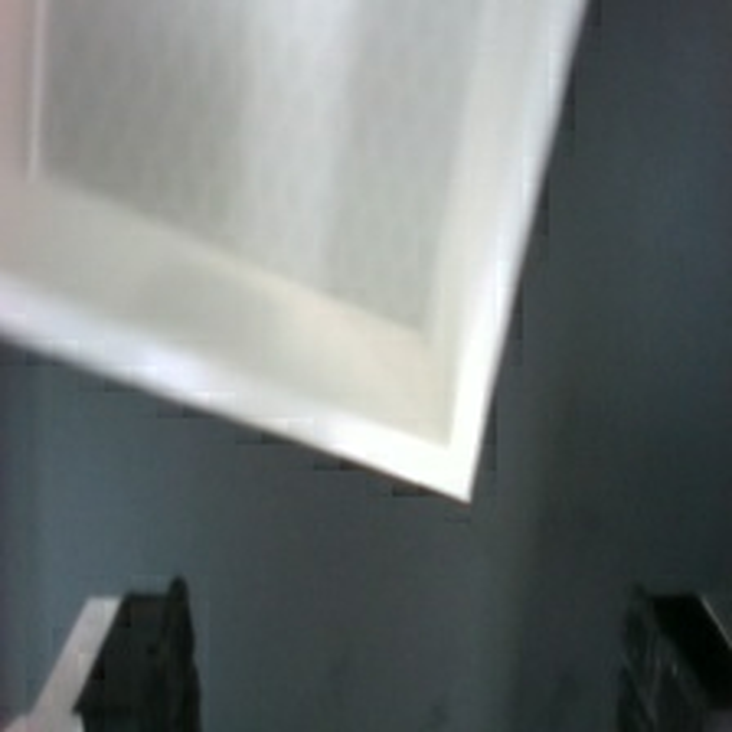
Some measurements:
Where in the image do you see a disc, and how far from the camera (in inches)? no disc in this image
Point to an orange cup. not in view
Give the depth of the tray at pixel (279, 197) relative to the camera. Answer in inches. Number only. 4.9
